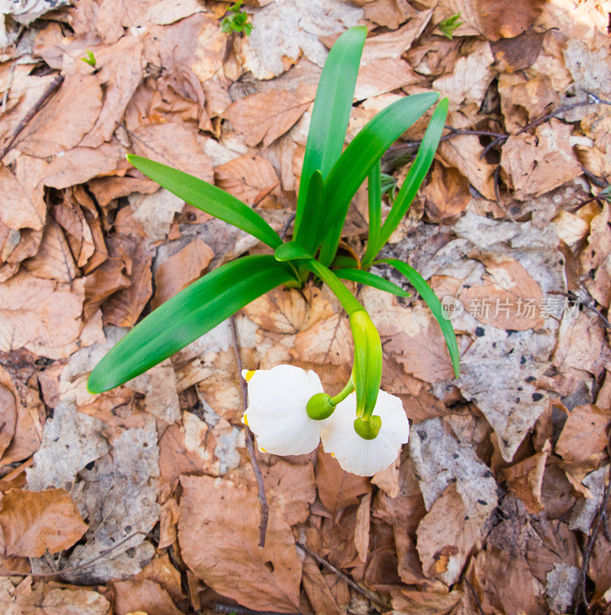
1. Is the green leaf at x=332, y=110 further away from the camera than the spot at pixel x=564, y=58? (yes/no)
no
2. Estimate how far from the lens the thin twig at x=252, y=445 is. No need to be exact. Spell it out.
eighteen centimetres
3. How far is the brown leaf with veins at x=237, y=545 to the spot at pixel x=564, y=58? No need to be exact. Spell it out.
twenty-five centimetres
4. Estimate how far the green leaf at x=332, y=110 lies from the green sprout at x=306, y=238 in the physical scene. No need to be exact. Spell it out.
four centimetres
